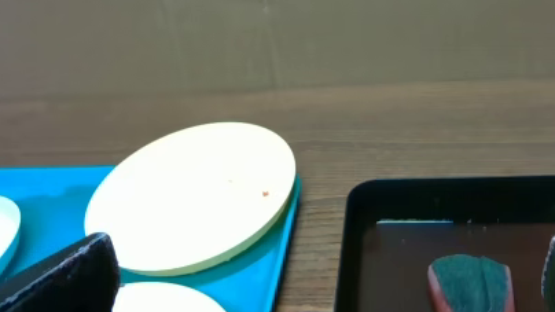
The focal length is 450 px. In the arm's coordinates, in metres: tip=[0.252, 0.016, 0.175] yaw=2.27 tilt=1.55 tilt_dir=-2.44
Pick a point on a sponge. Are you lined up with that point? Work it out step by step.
Sponge: at (471, 281)
Going straight down, the gripper lands: below the image
Error right in the image ≈ 0.073 m
Error up in the image ≈ 0.128 m
Image right, in the arm's axes = (cos(yaw), sin(yaw)) = (cos(2.27), sin(2.27)) = (-0.644, 0.765)
Image up, in the arm's axes = (-sin(yaw), cos(yaw)) = (-0.765, -0.644)
Move = error right × image right + error up × image up = 0.073 × (-0.644, 0.765) + 0.128 × (-0.765, -0.644) = (-0.145, -0.027) m
Target = tip + move = (0.252, 0.016) + (-0.145, -0.027) = (0.107, -0.011) m
Length of the move = √((-0.145)² + (-0.027)²) = 0.147 m
Lined up (within 0.02 m)? 0.147 ≥ 0.02, so no
